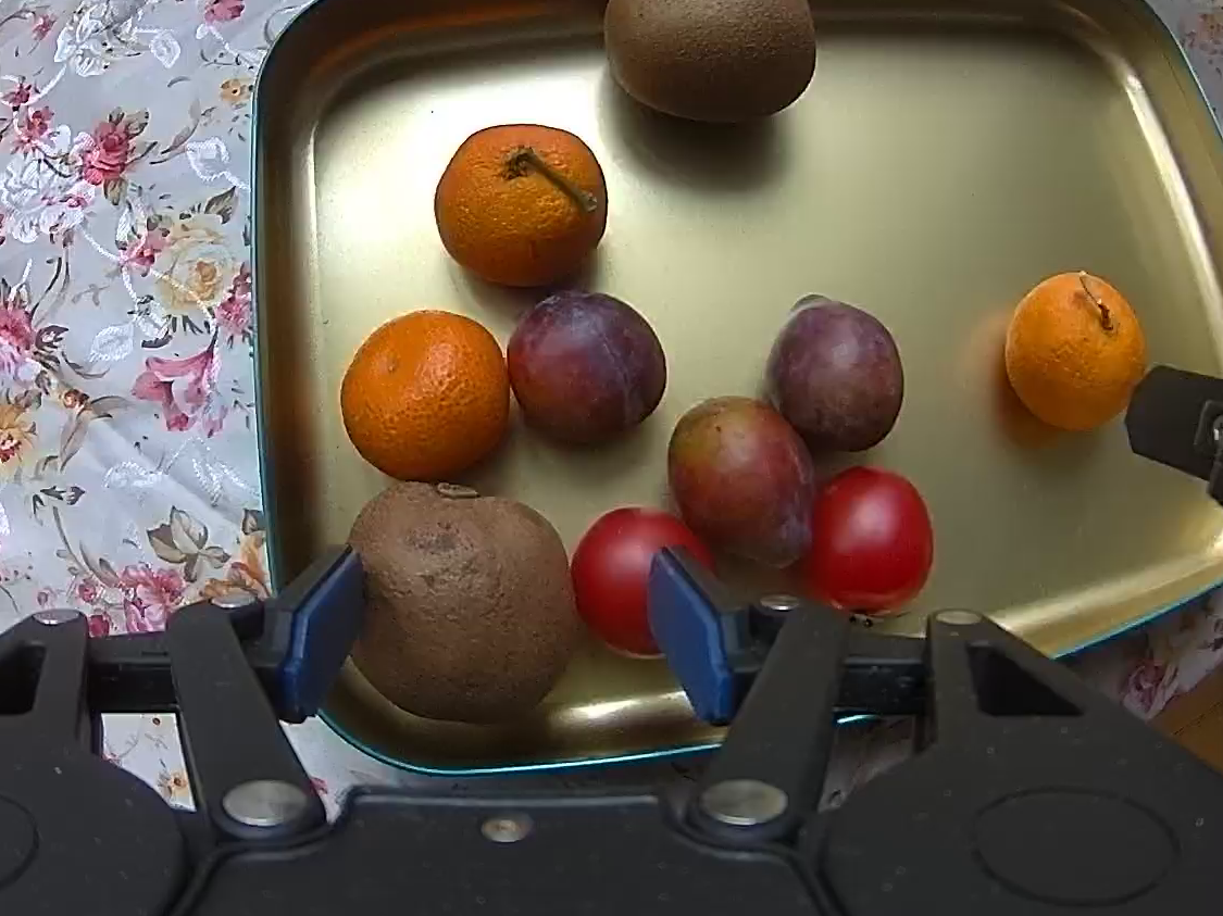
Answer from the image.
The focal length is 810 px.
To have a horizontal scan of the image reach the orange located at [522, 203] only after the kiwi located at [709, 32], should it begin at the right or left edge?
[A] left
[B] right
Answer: B
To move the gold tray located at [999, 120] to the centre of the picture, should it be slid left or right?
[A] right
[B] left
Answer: B
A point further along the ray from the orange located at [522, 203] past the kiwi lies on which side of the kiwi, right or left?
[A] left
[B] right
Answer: B
